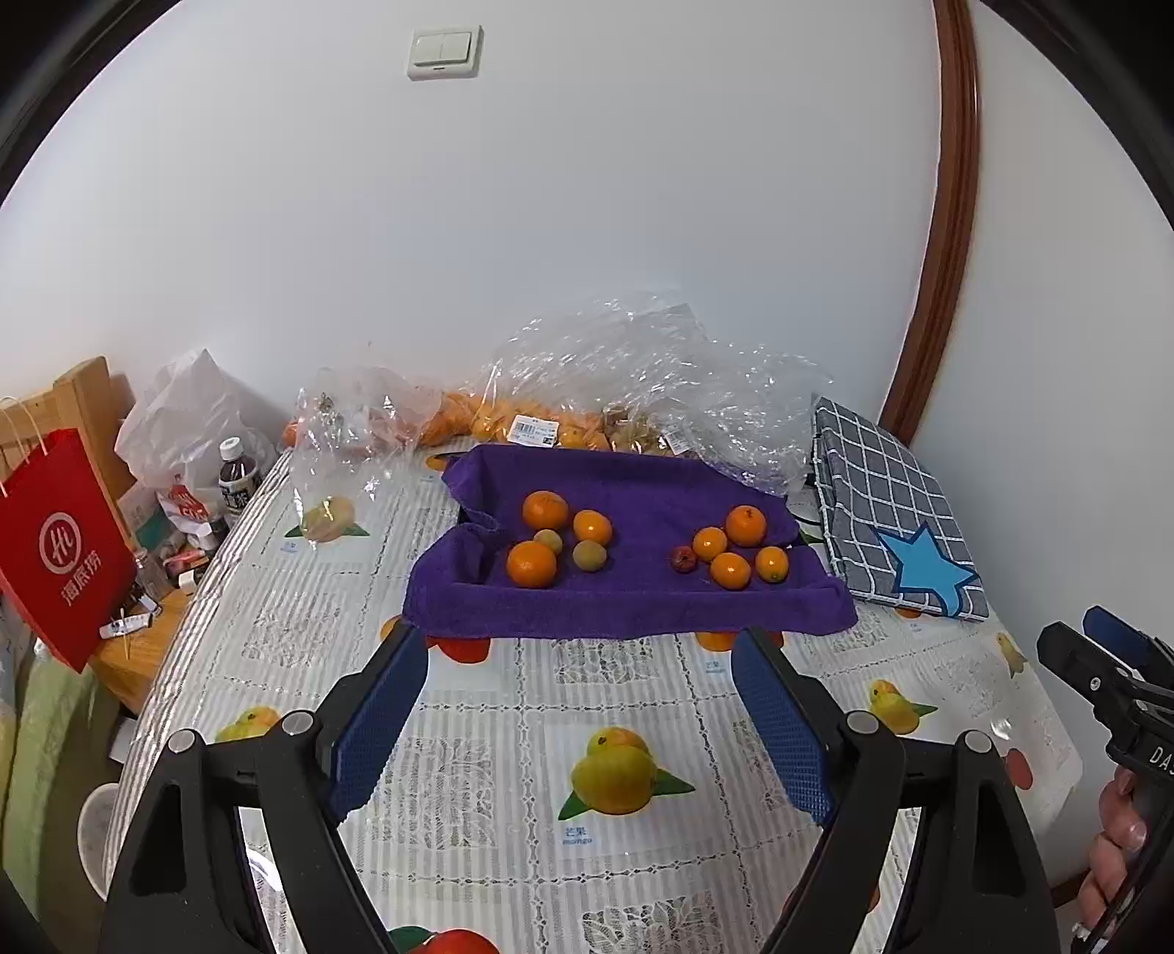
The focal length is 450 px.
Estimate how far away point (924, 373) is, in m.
0.598
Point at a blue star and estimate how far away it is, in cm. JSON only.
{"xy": [923, 568], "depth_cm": 41.1}
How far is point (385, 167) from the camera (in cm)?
41.3
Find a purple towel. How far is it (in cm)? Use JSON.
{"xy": [658, 501], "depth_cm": 48.6}
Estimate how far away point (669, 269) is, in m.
0.543
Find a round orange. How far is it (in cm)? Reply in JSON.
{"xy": [544, 511], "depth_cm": 40.9}
